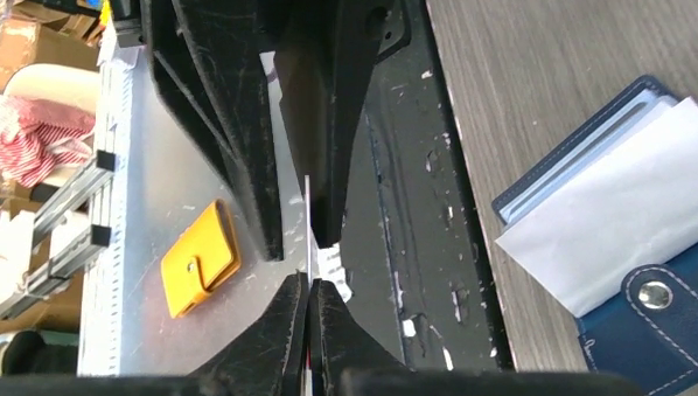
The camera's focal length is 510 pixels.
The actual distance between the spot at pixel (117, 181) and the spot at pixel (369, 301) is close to 49.2 centimeters.
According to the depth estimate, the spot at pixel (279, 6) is 14.8 centimeters from the camera.
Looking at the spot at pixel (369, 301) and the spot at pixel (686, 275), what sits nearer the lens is the spot at pixel (686, 275).
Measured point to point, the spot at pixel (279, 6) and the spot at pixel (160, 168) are 51.6 centimeters apart.
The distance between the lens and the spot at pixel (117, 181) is 69.1 centimeters.
